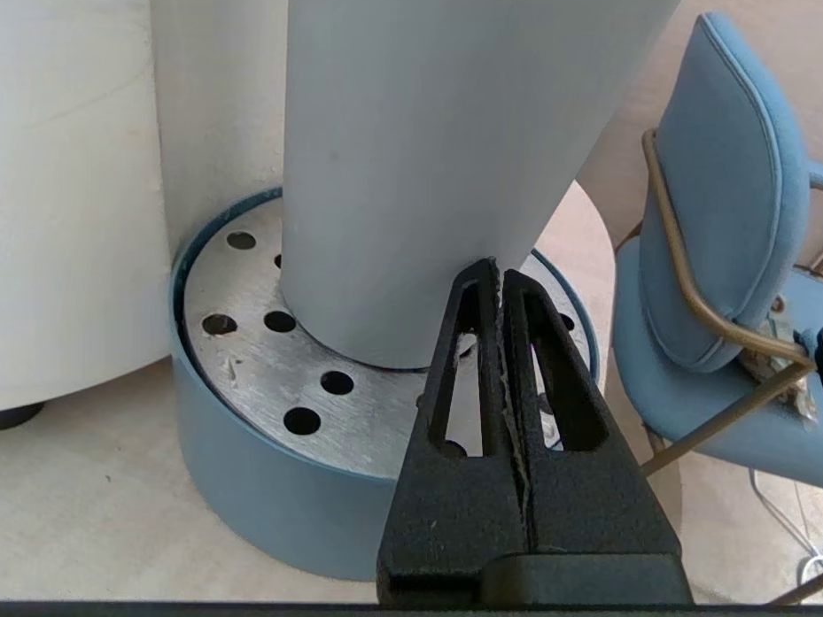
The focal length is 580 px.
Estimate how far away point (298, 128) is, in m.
0.126
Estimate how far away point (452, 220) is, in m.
0.122
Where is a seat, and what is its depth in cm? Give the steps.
Pixel: (709, 250)
Endpoints: (724, 459), (758, 59)
Apparent size = sqrt((758 - 724)**2 + (459 - 59)**2) = 401 px
Actual size ~ 48.8 cm
Distance from the camera = focal length * actual size / apparent size = 580 * 48.8 / 401 = 70.6 cm
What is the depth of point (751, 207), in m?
0.578
